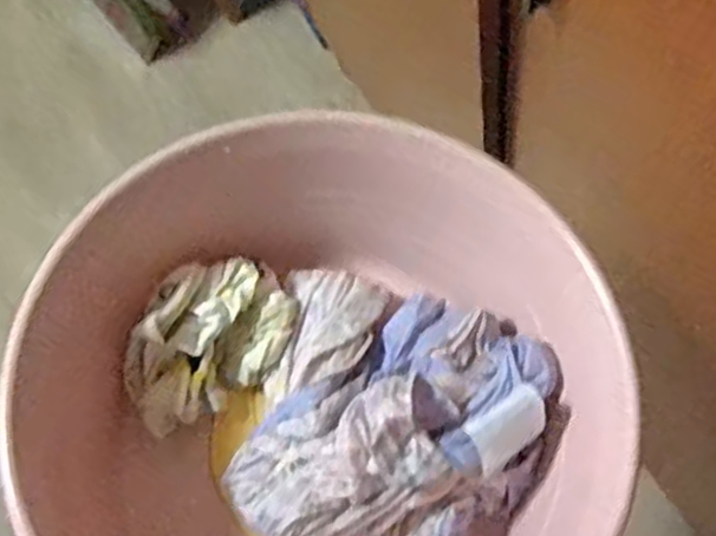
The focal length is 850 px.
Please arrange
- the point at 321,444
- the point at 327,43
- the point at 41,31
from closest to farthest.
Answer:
the point at 321,444 < the point at 327,43 < the point at 41,31

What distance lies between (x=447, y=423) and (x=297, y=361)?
0.115 meters

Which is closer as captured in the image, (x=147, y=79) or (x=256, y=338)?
(x=256, y=338)

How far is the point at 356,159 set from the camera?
55.9 centimetres

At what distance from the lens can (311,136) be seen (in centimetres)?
54.4

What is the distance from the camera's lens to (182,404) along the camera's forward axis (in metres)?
0.556

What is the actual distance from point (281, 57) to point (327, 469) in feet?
4.325

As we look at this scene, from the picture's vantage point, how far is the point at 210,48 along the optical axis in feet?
5.521

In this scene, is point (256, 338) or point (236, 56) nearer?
point (256, 338)

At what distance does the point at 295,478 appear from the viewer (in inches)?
19.60

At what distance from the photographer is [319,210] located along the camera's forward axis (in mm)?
589

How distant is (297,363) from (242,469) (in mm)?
79

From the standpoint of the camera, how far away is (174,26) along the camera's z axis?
1.641 metres

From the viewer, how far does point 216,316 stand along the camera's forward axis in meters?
0.552

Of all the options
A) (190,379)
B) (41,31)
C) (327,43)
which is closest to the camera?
(190,379)

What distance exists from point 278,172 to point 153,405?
17.3 cm

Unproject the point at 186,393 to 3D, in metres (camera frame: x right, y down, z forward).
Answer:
(-0.112, 0.082, 0.555)

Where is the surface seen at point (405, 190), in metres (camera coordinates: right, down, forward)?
(0.032, -0.052, 0.573)

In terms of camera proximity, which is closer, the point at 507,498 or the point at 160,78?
the point at 507,498

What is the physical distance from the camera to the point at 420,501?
501 millimetres

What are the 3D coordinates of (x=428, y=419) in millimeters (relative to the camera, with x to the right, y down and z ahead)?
(41, 89, 498)

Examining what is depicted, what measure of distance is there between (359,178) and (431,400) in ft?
0.524

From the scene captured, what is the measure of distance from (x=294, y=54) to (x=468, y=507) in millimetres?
1307
